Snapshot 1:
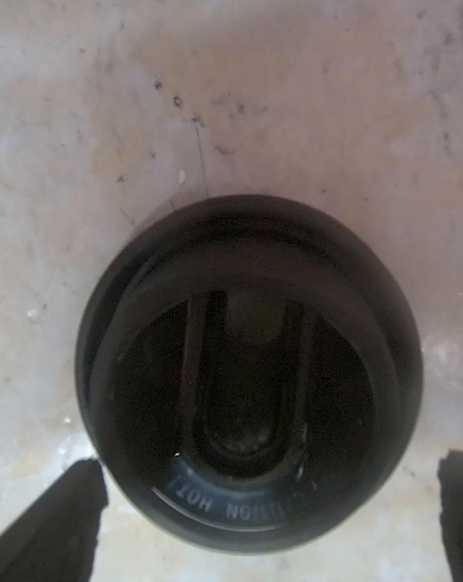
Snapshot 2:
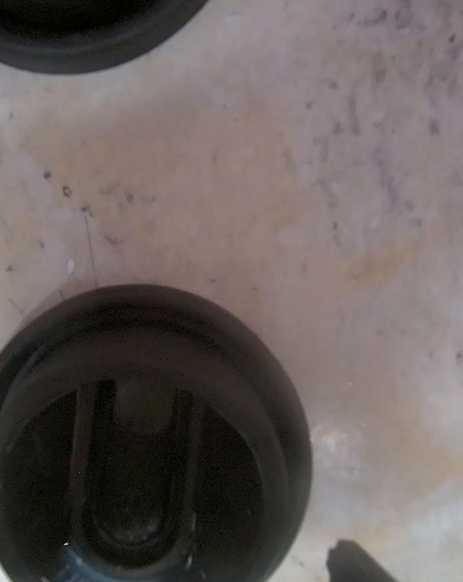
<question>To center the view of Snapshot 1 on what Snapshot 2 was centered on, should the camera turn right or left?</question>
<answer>right</answer>
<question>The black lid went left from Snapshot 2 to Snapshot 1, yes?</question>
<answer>no</answer>
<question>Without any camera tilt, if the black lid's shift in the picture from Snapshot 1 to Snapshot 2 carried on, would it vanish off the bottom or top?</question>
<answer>bottom</answer>
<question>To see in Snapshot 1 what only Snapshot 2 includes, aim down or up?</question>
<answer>up</answer>
